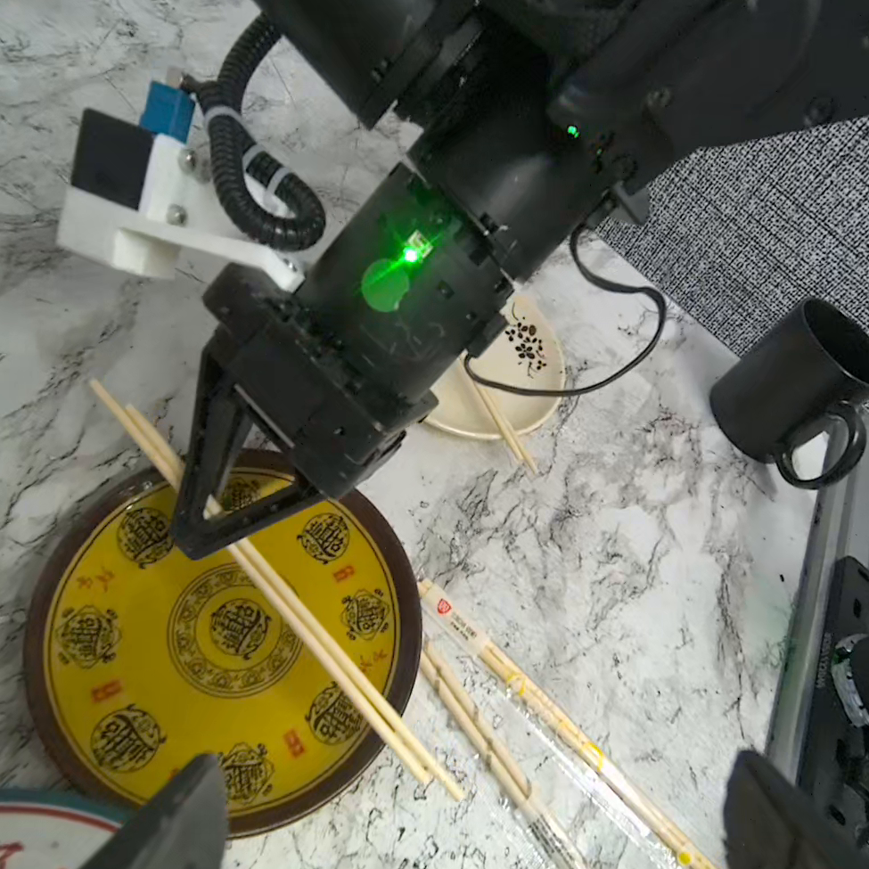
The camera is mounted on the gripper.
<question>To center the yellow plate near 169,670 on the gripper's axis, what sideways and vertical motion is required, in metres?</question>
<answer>left: 0.114 metres, down: 0.090 metres</answer>
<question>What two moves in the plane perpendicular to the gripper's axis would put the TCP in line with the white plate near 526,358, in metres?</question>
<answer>right: 0.042 metres, down: 0.049 metres</answer>
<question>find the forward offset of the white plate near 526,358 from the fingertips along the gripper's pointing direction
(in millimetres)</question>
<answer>about 327 millimetres</answer>
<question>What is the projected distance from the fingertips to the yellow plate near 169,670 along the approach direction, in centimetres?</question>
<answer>about 10.6 centimetres</answer>
